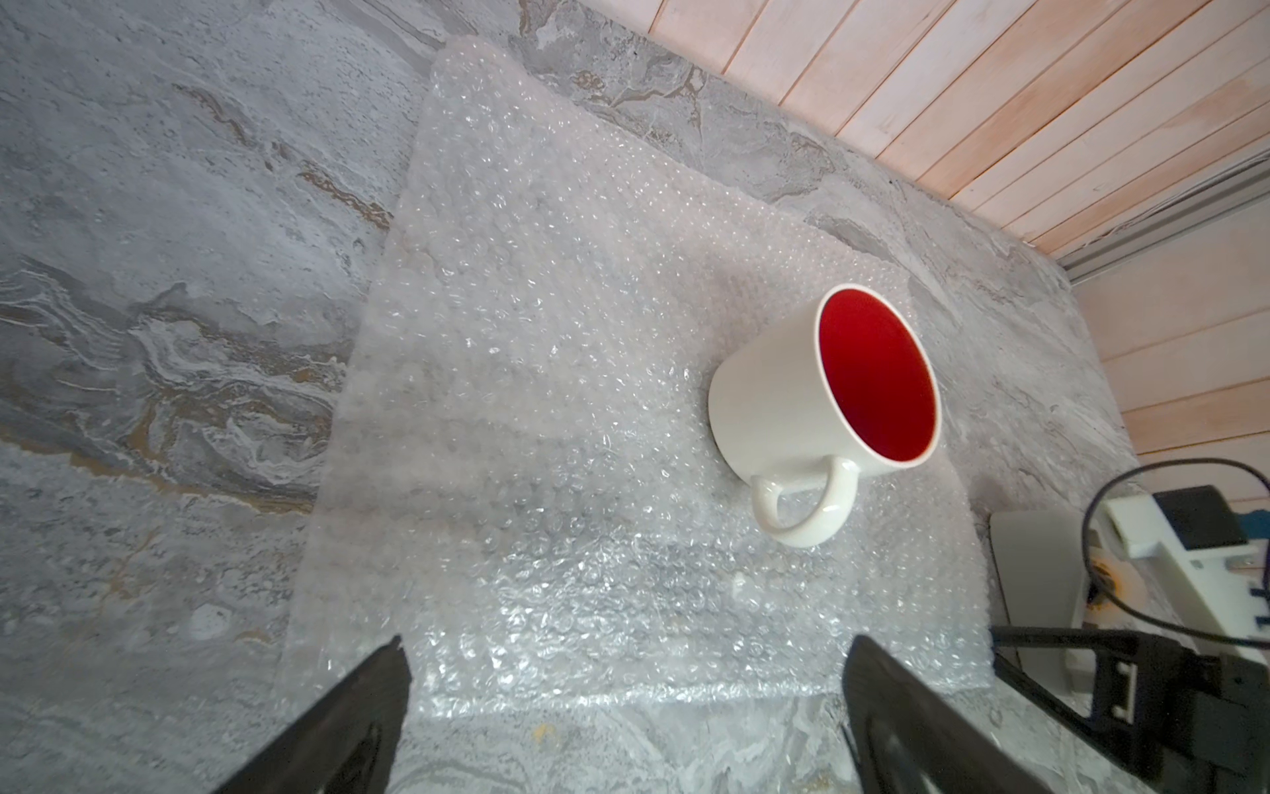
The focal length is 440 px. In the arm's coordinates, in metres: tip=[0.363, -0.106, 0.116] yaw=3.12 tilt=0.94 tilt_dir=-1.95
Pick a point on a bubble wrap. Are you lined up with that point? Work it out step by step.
Bubble wrap: at (531, 527)
Spot straight below the gripper: (517, 630)
Error right in the picture ≈ 0.002 m
Error up in the picture ≈ 0.038 m
Picture right, in the arm's axes = (cos(yaw), sin(yaw)) = (cos(3.12), sin(3.12)) = (-1.000, 0.022)
Picture up, in the arm's axes = (-sin(yaw), cos(yaw)) = (-0.022, -1.000)
Move = error right * picture right + error up * picture up = 0.002 * (-1.000, 0.022) + 0.038 * (-0.022, -1.000) = (-0.003, -0.038) m
Goal = tip + move = (0.363, -0.106) + (-0.003, -0.038) = (0.360, -0.144) m
Distance to move = sqrt((-0.003)^2 + (-0.038)^2) = 0.038 m
Lined up (within 0.02 m)? 0.038 >= 0.02, so no
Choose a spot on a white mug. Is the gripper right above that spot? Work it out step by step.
White mug: at (827, 415)
Spot straight below the gripper: (517, 630)
Error right in the picture ≈ 0.112 m
Error up in the picture ≈ 0.081 m
Picture right, in the arm's axes = (cos(yaw), sin(yaw)) = (cos(3.12), sin(3.12)) = (-1.000, 0.022)
Picture up, in the arm's axes = (-sin(yaw), cos(yaw)) = (-0.022, -1.000)
Move = error right * picture right + error up * picture up = 0.112 * (-1.000, 0.022) + 0.081 * (-0.022, -1.000) = (-0.114, -0.079) m
Goal = tip + move = (0.363, -0.106) + (-0.114, -0.079) = (0.249, -0.185) m
Distance to move = sqrt((-0.114)^2 + (-0.079)^2) = 0.139 m
Lined up (within 0.02 m)? 0.139 >= 0.02, so no
